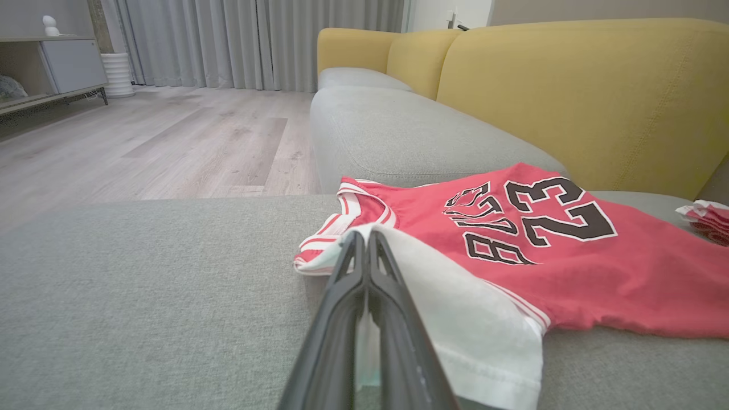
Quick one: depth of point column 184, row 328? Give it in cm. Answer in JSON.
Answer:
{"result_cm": 17.3}
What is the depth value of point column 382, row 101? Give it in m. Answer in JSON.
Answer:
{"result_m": 0.994}
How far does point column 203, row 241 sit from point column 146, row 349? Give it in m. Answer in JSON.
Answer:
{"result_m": 0.112}
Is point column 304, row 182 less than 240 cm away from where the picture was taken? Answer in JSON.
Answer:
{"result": true}
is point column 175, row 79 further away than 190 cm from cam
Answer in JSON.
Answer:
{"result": true}
